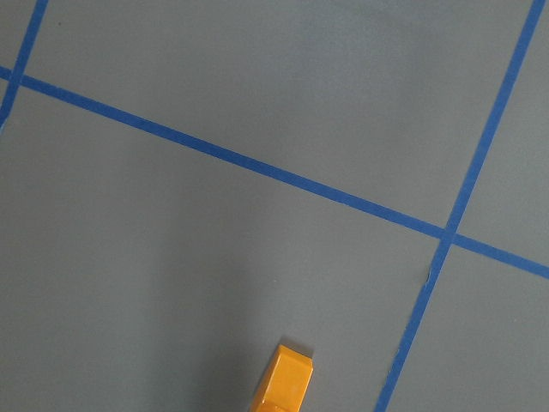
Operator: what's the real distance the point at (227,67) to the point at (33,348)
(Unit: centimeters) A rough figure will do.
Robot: about 30 cm
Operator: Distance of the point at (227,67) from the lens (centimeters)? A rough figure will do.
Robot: about 34 cm
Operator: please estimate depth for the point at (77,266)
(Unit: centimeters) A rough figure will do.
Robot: about 35 cm
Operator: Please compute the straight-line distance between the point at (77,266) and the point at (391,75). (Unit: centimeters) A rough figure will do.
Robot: about 32 cm
